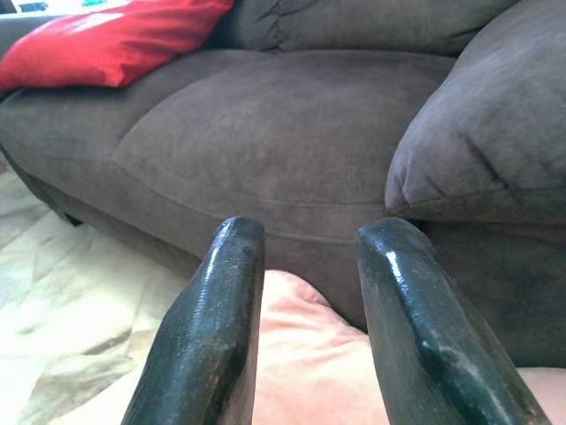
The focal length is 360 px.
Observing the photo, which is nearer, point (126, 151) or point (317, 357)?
point (317, 357)

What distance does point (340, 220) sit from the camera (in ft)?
1.179

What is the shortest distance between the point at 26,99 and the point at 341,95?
2.382ft

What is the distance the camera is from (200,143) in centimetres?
49.6

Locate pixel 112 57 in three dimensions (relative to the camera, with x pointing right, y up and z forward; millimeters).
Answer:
(-320, 276, 652)

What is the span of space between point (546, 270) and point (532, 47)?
0.169 m

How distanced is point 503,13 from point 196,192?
1.767ft

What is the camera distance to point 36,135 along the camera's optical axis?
745 millimetres

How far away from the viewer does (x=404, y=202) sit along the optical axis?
11.25 inches

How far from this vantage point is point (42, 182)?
3.003 feet

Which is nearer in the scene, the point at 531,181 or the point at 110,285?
the point at 531,181

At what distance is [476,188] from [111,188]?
1.909 feet

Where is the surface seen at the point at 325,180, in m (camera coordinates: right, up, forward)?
(0.042, 0.030, 0.382)

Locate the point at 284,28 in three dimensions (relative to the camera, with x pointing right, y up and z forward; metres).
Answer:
(-0.006, 0.435, 0.863)

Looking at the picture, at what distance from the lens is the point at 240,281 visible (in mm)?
67

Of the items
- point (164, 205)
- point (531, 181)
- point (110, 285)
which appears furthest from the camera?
point (110, 285)

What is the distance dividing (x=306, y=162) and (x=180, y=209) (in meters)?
0.213

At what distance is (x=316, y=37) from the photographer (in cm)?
80.5

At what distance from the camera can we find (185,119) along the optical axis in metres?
0.543

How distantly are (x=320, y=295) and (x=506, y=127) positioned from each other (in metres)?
0.249

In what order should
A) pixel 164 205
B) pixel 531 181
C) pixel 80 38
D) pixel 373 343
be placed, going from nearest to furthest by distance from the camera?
pixel 373 343 < pixel 531 181 < pixel 164 205 < pixel 80 38

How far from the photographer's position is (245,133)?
46.8cm

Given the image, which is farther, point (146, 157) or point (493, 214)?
point (146, 157)
